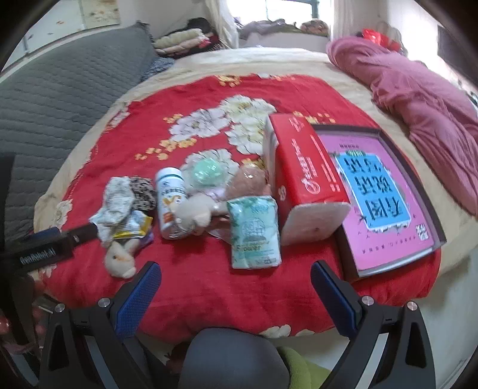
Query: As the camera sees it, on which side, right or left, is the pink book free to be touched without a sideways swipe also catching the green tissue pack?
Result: right
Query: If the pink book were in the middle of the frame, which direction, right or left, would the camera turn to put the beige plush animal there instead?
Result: left
